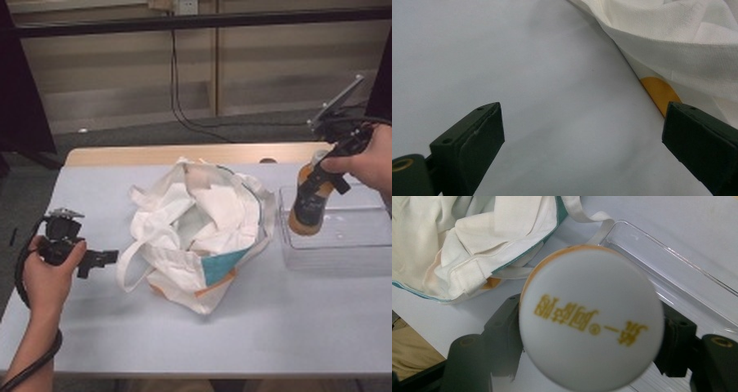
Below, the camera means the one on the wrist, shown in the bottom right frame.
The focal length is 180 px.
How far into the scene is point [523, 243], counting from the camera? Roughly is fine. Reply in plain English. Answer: It's roughly 198 mm from the lens.
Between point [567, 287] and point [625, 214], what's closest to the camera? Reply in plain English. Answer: Point [567, 287] is closest.
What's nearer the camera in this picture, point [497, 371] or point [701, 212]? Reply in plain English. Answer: Point [497, 371] is nearer the lens.
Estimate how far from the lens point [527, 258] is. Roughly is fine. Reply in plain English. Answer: I'd say 300 mm.
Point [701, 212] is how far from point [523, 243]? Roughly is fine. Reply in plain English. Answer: approx 281 mm
